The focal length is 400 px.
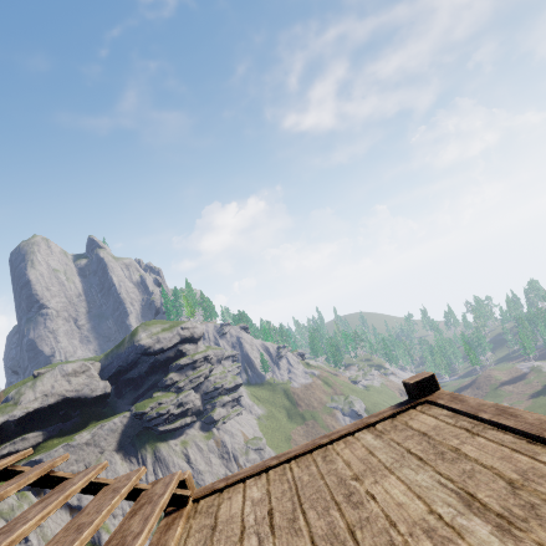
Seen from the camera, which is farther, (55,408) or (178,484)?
(55,408)

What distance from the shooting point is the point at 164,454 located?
76.0 meters

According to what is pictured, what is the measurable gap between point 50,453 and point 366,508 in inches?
3154

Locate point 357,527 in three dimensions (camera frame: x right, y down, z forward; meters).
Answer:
(0.53, 1.62, 2.49)

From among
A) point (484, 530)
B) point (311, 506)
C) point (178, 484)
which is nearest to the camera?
point (484, 530)

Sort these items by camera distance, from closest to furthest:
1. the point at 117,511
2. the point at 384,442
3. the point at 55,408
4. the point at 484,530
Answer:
the point at 484,530 → the point at 384,442 → the point at 117,511 → the point at 55,408

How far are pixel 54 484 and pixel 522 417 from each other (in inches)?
167

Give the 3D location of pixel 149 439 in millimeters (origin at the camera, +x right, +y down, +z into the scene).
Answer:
(-23477, 32534, 76795)

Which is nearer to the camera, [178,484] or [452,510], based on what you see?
[452,510]

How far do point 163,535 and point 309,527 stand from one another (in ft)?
4.81

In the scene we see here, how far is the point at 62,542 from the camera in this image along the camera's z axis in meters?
2.71

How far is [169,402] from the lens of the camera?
80469 mm

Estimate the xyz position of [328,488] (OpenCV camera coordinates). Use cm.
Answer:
(46, 179, 325)

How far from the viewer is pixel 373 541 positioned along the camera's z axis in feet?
7.50

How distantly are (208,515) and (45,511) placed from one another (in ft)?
4.46

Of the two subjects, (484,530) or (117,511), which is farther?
(117,511)

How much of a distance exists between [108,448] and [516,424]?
83777 millimetres

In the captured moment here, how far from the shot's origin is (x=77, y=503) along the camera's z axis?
216ft

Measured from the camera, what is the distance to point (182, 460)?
251 feet

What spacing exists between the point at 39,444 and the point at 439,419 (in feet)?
279

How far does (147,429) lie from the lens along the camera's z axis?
7831 centimetres

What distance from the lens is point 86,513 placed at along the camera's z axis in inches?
127

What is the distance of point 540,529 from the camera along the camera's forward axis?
1.87 m
